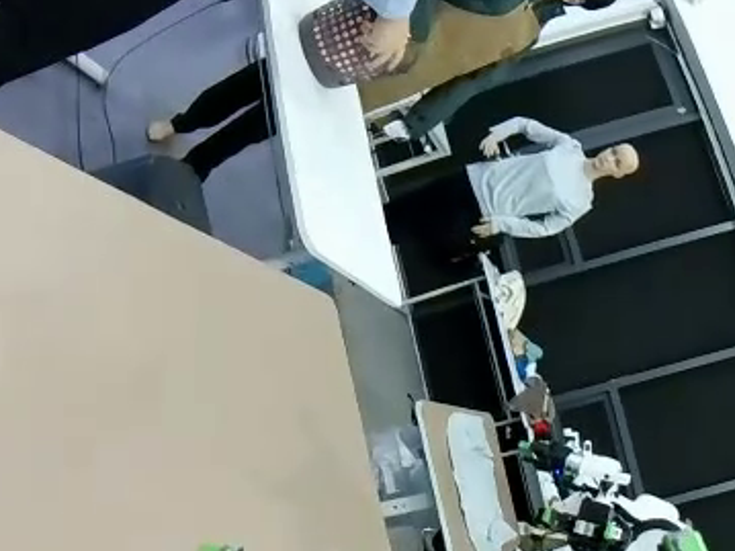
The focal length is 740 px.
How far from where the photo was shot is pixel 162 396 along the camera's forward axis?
0.748 metres

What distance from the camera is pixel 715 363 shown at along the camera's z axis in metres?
4.457

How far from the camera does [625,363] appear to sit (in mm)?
4672

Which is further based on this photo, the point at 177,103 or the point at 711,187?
the point at 711,187

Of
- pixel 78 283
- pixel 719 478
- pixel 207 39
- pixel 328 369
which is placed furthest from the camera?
pixel 719 478

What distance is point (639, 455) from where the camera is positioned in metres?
4.522

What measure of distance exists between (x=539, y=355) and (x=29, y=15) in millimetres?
4254

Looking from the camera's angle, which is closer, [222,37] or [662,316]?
[222,37]

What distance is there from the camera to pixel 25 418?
551mm

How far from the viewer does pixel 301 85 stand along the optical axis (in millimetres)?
1527

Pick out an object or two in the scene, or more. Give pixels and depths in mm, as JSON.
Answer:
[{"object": "beige table", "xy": [29, 379], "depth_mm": 569}, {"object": "basket", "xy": [338, 46], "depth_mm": 1521}]

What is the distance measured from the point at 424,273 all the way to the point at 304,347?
141.58 inches

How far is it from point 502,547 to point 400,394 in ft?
7.136

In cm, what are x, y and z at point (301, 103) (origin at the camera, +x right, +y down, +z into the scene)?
(-13.9, -35.6, 151.1)

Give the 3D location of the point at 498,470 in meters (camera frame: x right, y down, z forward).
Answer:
(0.517, 0.774, 2.853)

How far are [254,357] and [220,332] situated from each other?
8.5cm

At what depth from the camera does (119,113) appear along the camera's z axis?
95.91 inches

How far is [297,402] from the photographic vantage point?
1059mm
